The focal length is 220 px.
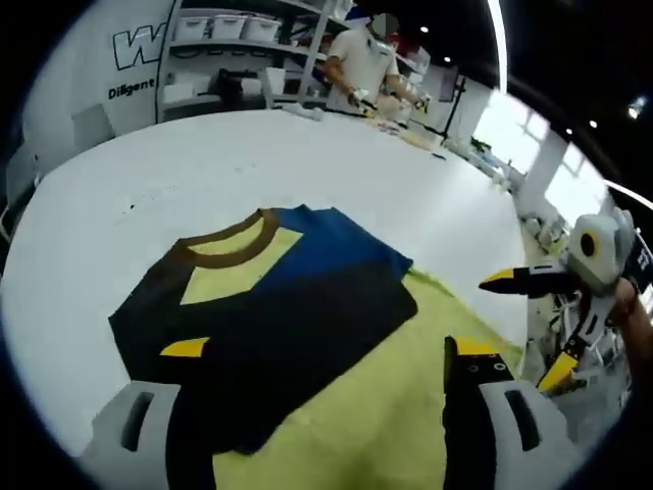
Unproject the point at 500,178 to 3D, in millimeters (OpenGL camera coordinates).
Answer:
(1314, 516, -1239)

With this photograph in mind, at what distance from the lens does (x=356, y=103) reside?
3.526 ft

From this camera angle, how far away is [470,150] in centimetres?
270.1

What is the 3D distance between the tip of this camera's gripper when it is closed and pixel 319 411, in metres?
0.083

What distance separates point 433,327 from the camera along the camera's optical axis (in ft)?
0.730

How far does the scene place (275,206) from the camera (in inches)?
12.34

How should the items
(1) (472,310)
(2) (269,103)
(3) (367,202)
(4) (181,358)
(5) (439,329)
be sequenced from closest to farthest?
1. (4) (181,358)
2. (5) (439,329)
3. (1) (472,310)
4. (3) (367,202)
5. (2) (269,103)

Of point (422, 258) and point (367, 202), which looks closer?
point (422, 258)

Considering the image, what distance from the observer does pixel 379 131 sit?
102.3cm

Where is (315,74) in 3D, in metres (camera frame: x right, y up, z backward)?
(-0.217, 2.416, -2.362)

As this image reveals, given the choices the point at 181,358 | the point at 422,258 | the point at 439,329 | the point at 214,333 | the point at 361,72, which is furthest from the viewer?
the point at 361,72

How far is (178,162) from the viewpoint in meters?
0.349

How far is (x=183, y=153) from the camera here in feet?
1.253

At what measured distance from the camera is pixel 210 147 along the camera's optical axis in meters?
0.427

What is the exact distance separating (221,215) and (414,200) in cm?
39.7

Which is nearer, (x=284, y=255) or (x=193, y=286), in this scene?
(x=193, y=286)

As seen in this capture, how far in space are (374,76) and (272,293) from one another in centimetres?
150.4

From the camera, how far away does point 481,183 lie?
0.949 metres

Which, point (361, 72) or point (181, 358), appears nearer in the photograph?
point (181, 358)

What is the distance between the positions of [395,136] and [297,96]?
1537 millimetres

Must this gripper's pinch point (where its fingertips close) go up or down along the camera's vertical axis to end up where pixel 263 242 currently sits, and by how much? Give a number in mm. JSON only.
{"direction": "up", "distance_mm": 53}

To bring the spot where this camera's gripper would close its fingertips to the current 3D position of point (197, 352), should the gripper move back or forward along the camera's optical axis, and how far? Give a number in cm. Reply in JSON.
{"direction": "back", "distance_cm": 4.3}

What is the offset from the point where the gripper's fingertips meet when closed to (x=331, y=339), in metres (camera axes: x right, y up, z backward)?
(0.003, -0.036, -0.061)

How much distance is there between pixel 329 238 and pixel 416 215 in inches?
8.72

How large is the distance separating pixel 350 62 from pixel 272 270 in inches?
56.31

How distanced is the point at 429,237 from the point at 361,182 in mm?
188

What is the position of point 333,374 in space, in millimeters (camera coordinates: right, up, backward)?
(2, -110, -162)
